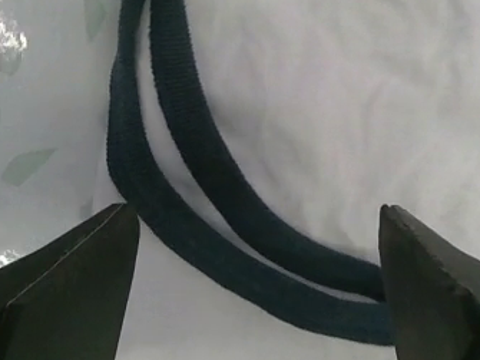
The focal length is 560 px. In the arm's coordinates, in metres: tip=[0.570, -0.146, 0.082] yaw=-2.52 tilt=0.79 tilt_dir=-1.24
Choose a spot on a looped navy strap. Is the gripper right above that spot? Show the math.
Looped navy strap: pixel (295, 303)
Where the gripper would land: (220, 178)
Gap right in the picture ~ 0.028 m
Gap up in the picture ~ -0.048 m
Picture right, in the arm's axes = (cos(yaw), sin(yaw)) = (cos(-2.52), sin(-2.52)) = (-0.813, -0.582)
Picture up, in the arm's axes = (-sin(yaw), cos(yaw)) = (0.582, -0.813)
Move = gap right * picture right + gap up * picture up = 0.028 * (-0.813, -0.582) + (-0.048) * (0.582, -0.813) = (-0.051, 0.023) m
New position = tip + move = (0.570, -0.146) + (-0.051, 0.023) = (0.519, -0.123) m
Distance to move = sqrt((-0.051)**2 + 0.023**2) = 0.056 m
Lined up (within 0.02 m)? 0.056 >= 0.02, so no
